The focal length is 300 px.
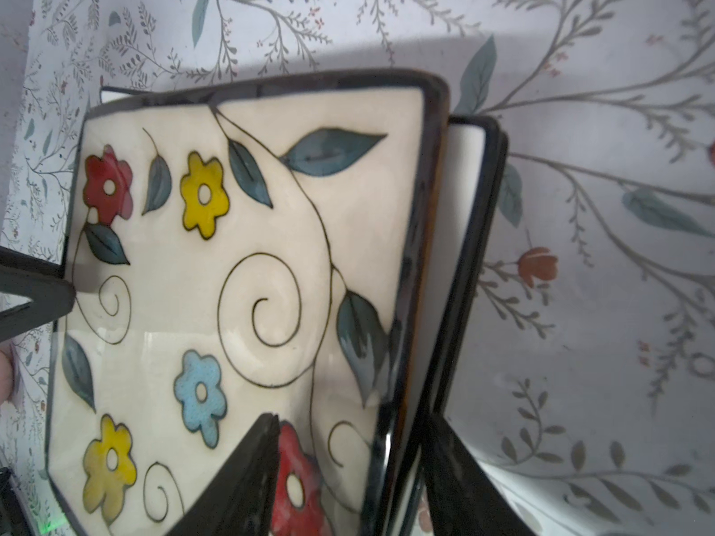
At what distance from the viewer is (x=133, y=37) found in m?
0.228

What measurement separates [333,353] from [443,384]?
0.112 ft

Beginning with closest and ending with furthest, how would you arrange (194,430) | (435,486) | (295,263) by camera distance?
1. (435,486)
2. (295,263)
3. (194,430)

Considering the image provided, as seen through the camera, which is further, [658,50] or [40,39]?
[40,39]

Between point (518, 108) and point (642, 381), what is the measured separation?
88 millimetres

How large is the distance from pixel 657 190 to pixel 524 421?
3.03 inches

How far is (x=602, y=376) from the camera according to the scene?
9.4 centimetres

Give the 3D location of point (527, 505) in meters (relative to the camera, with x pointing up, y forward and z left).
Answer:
(-0.074, 0.103, -0.056)

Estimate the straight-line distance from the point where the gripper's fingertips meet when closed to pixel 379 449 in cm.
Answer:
1.3

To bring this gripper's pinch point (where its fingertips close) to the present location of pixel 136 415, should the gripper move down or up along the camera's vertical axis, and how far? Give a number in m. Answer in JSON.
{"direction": "down", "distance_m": 0.023}

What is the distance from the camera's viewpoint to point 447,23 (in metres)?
0.116

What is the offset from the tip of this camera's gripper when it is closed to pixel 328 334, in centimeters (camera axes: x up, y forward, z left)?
(2.8, 0.2, 0.6)

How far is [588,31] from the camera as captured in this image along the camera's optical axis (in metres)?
0.096

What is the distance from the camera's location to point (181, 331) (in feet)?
0.446

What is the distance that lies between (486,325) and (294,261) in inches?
2.82

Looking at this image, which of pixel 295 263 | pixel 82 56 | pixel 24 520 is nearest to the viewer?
pixel 295 263

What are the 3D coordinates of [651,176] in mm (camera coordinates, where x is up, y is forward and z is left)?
(25, 89, -86)

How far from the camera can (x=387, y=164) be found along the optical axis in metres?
0.085

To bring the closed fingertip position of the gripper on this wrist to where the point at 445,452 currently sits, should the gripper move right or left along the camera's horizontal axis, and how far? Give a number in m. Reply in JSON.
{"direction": "right", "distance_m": 0.025}

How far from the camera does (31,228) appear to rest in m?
0.327

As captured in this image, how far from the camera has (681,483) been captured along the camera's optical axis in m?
0.086

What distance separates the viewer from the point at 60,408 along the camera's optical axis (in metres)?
0.177

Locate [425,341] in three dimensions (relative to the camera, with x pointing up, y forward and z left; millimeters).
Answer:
(-20, 87, -19)

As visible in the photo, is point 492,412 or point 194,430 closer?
point 492,412

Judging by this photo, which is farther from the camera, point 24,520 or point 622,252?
point 24,520

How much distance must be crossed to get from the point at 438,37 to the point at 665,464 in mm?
151

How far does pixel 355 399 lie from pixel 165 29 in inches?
10.53
